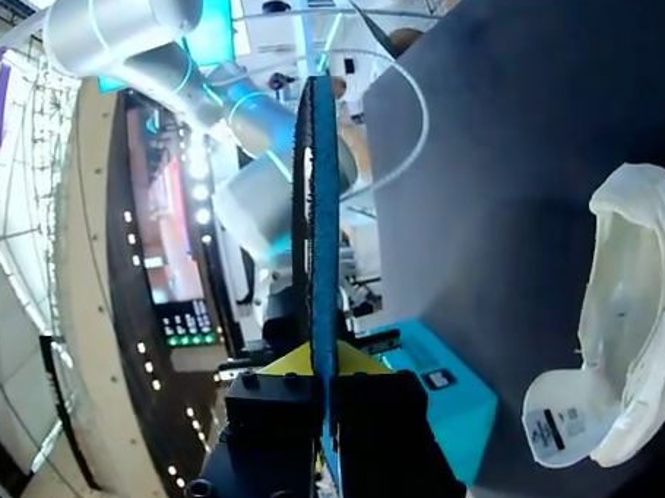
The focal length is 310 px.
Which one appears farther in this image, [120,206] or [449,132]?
[120,206]

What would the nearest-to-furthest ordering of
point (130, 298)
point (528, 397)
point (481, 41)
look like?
1. point (528, 397)
2. point (481, 41)
3. point (130, 298)

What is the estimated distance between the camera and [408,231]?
0.761 metres

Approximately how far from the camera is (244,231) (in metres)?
0.355

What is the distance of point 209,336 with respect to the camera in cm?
622.2

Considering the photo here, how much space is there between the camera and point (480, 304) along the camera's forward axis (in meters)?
0.483

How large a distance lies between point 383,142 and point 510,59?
542mm

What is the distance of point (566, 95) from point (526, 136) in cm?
8.5

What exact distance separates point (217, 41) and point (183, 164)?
517.6 centimetres

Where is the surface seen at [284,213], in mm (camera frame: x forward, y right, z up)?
(351, -55, 40)

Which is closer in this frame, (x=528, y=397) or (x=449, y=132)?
(x=528, y=397)

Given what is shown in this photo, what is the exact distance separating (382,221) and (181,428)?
22.935ft

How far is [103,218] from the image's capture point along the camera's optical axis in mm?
4481

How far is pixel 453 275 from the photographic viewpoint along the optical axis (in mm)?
564

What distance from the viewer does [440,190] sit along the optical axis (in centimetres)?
56.5

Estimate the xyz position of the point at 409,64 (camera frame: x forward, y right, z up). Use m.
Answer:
(0.557, 0.167, 0.386)

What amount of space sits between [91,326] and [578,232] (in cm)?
595.6

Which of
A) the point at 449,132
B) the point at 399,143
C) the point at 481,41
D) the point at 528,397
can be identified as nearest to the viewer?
the point at 528,397

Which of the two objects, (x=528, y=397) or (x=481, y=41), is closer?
(x=528, y=397)

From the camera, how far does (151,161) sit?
528.2 centimetres

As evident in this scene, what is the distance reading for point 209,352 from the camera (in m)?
6.127

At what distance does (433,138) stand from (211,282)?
6.189m

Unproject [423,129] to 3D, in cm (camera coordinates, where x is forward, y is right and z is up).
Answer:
(56.8, 18.3, 23.7)
